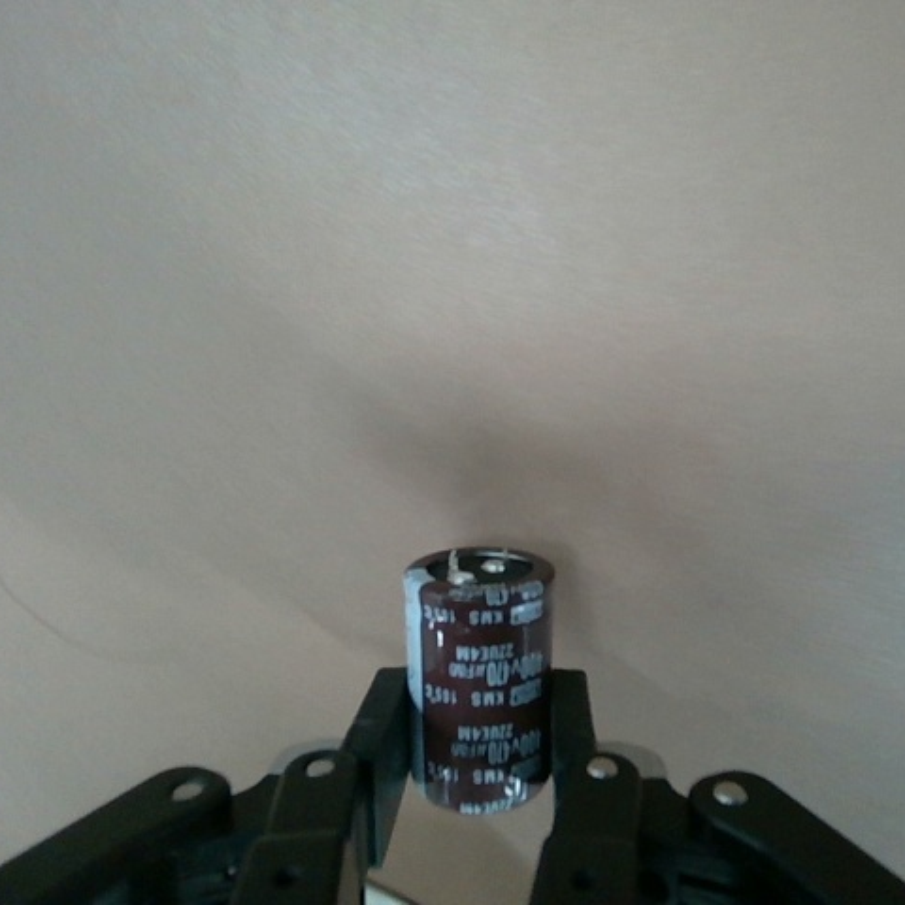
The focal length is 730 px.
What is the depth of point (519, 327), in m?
0.168
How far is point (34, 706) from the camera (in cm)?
20.0
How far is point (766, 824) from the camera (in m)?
0.102
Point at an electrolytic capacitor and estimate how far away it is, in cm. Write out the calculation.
Position in the image: (477, 651)
Opposite edges: (478, 547), (478, 813)
Apparent size = 813 - 547 = 266 px
Real size ≈ 5.1 cm
Distance = focal length * real size / apparent size = 730 * 5.1 / 266 = 14.0 cm
